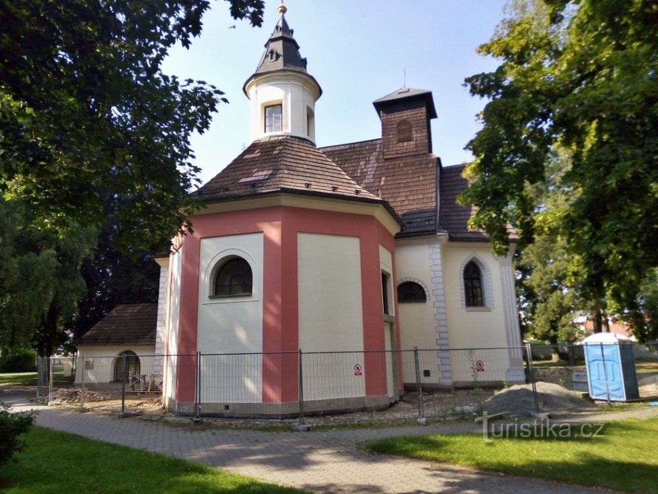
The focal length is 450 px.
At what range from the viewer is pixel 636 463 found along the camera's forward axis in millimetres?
6741

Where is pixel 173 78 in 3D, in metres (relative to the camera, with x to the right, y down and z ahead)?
(-2.97, -3.22, 8.67)

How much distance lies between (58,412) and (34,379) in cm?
2293

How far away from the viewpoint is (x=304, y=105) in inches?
693

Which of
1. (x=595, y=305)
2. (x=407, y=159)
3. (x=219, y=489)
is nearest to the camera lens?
(x=219, y=489)

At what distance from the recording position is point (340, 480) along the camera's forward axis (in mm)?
6570

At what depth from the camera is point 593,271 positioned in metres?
7.81

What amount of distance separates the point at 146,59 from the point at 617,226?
7.88 m

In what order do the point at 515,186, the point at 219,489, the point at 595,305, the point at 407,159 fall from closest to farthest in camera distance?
1. the point at 219,489
2. the point at 515,186
3. the point at 407,159
4. the point at 595,305

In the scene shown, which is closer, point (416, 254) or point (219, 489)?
point (219, 489)

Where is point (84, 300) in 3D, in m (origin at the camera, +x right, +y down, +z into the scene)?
(-16.87, 3.67, 31.35)

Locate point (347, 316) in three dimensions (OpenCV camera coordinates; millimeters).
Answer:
(513, 1936, 12702)

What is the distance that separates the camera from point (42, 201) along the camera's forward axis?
841 cm

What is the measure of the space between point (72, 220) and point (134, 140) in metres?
2.41

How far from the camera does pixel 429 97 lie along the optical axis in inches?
852

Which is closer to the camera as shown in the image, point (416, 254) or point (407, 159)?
point (416, 254)

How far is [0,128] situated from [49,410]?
11.2 m

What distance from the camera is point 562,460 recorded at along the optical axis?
6.91 meters

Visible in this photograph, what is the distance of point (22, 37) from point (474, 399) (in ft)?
45.5

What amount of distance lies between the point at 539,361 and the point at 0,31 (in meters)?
46.4

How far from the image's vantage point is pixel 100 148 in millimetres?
7762

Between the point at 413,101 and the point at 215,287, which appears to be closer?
the point at 215,287

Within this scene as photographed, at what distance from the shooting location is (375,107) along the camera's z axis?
22508 millimetres
